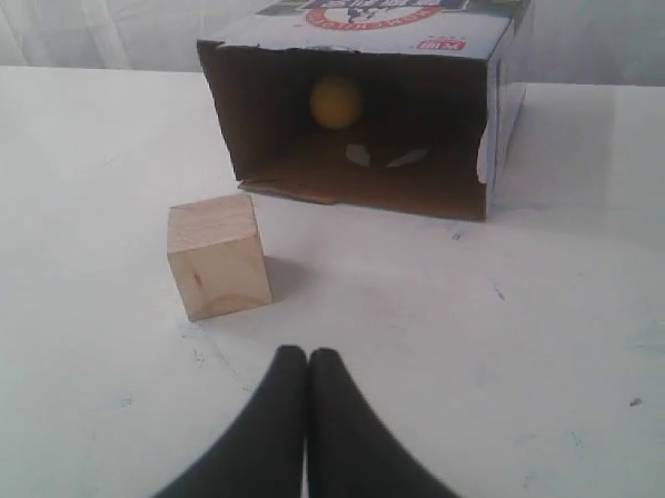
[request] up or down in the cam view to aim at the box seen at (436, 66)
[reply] Up.
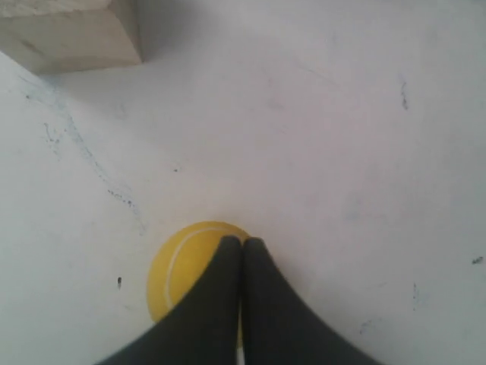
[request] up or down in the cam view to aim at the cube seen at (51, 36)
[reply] Up.
